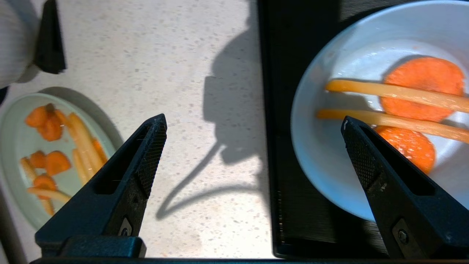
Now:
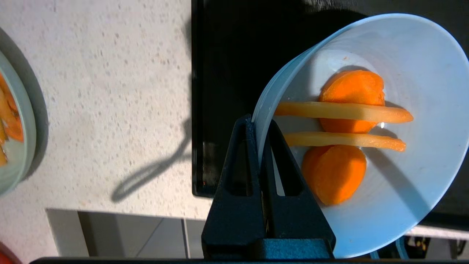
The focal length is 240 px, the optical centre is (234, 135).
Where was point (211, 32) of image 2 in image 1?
[280, 95]
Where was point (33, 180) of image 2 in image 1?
hidden
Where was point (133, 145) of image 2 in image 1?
[208, 201]
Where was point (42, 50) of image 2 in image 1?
[130, 122]
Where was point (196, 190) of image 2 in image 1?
[277, 250]
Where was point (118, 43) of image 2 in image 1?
[193, 111]
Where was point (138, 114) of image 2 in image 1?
[212, 173]
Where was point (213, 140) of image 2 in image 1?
[288, 198]
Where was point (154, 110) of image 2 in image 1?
[228, 169]
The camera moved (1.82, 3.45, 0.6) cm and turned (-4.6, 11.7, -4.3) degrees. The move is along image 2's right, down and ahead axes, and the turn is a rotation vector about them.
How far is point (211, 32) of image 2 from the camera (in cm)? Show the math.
Match in image 1: (280, 95)
Lens distortion: small
Without the rotation = (280, 95) rotated by (4.6, -11.7, 4.3) degrees = (234, 78)
Parallax in y = 78 − 32 = 46 px
Pixels from centre = 78 − 135 = -57 px
Depth = (focal length × move down − pixels from centre × move ahead) ÷ parallax = (240 × 3.45 − (-57) × 0.6) ÷ 46 = (828 − (-34.2)) ÷ 46 = 862.2 ÷ 46 = 18.7 cm
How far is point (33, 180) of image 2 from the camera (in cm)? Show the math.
Match in image 1: hidden, so can't triangulate
Depth ≈ 25.7 cm
